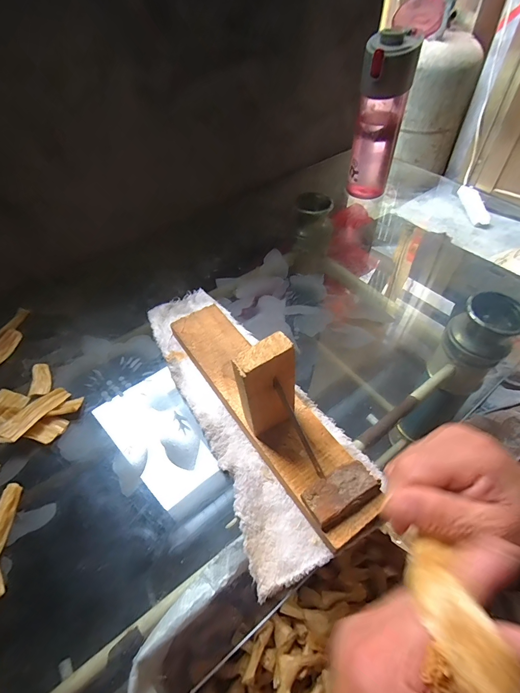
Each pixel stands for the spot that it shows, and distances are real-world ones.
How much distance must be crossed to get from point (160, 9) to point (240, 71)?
13.5cm

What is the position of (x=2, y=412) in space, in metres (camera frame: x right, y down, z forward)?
(-0.257, 0.066, 0.355)

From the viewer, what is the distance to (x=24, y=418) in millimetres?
340

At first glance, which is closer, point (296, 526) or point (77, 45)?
point (296, 526)

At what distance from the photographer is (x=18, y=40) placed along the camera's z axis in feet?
1.18

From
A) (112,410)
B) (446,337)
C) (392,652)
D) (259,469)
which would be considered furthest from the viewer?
(446,337)

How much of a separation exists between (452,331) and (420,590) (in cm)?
40.3

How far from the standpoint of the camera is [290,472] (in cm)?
29.5

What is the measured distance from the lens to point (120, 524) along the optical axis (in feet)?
0.97

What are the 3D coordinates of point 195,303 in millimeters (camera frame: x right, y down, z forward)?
(-82, -54, 452)

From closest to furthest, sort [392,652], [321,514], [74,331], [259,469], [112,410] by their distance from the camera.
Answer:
[392,652] < [321,514] < [259,469] < [112,410] < [74,331]

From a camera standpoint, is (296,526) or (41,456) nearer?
(296,526)

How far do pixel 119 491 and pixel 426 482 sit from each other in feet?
0.81

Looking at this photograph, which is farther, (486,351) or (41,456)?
(486,351)

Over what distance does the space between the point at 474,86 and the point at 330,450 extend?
62.23 inches

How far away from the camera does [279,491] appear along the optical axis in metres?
0.30

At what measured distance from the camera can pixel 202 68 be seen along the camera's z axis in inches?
18.34

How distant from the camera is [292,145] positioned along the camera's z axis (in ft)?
2.09

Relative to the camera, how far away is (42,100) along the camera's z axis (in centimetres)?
39.7

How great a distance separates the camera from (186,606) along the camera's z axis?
32.7 cm

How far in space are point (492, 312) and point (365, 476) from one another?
32.2 centimetres

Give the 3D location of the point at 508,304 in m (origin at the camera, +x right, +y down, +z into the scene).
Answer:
(0.313, -0.052, 0.449)
